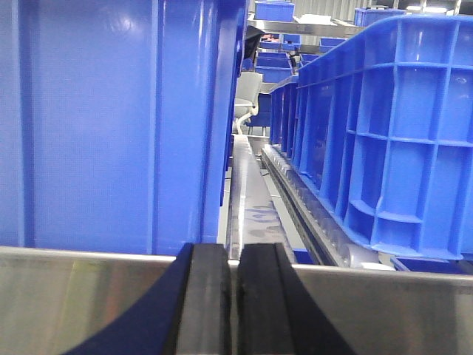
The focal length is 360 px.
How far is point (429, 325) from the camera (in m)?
0.203
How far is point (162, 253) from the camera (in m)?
0.226
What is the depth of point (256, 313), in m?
0.078
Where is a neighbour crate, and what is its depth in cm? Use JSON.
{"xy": [399, 126], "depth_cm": 25.1}
